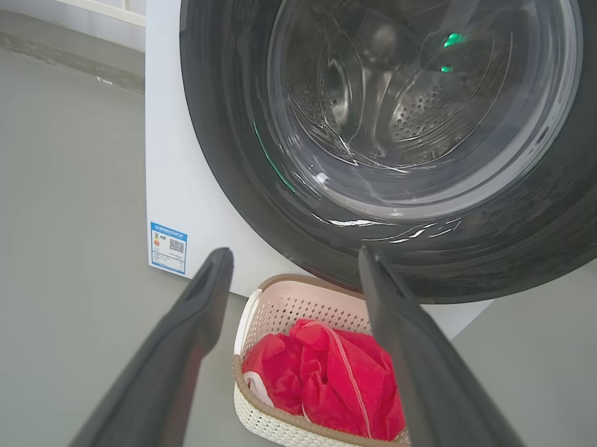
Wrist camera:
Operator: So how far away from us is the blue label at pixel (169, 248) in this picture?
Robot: 59.7 cm
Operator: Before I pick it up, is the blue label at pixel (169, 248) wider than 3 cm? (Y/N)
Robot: Y
